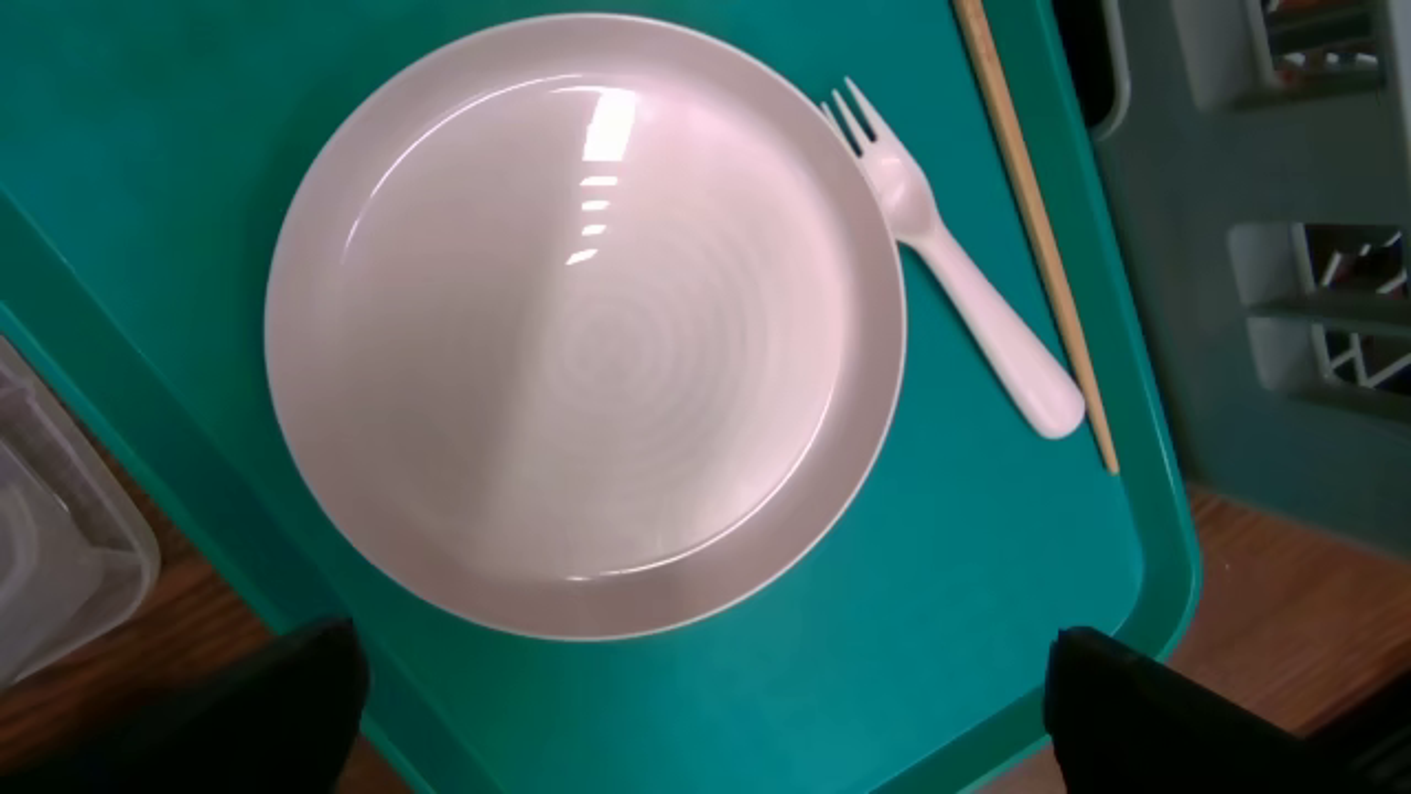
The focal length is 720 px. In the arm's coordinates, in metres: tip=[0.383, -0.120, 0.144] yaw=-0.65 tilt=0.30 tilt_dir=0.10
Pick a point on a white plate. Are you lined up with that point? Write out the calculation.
White plate: pixel (585, 309)
Going straight down, the gripper lands at: (605, 393)
Gap right in the image ≈ -0.006 m
Gap up in the image ≈ 0.027 m
Image right, in the arm's axes = (cos(yaw), sin(yaw)) = (cos(-0.65), sin(-0.65)) = (0.796, -0.605)
Image up, in the arm's axes = (-sin(yaw), cos(yaw)) = (0.605, 0.796)
Move = gap right × image right + gap up × image up = -0.006 × (0.796, -0.605) + 0.027 × (0.605, 0.796) = (0.012, 0.025) m
Target = tip + move = (0.383, -0.120) + (0.012, 0.025) = (0.395, -0.095) m
Length of the move = √(0.012² + 0.025²) = 0.028 m
Lined up (within 0.02 m)? 0.028 ≥ 0.02, so no
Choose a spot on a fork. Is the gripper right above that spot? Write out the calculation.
Fork: pixel (1041, 387)
Going straight down, the gripper lands at: (605, 393)
Gap right in the image ≈ 0.159 m
Gap up in the image ≈ -0.004 m
Image right, in the arm's axes = (cos(yaw), sin(yaw)) = (cos(-0.65), sin(-0.65)) = (0.796, -0.605)
Image up, in the arm's axes = (-sin(yaw), cos(yaw)) = (0.605, 0.796)
Move = gap right × image right + gap up × image up = 0.159 × (0.796, -0.605) + (-0.004) × (0.605, 0.796) = (0.124, -0.099) m
Target = tip + move = (0.383, -0.120) + (0.124, -0.099) = (0.507, -0.219) m
Length of the move = √(0.124² + (-0.099)²) = 0.159 m
Lined up (within 0.02 m)? 0.159 ≥ 0.02, so no
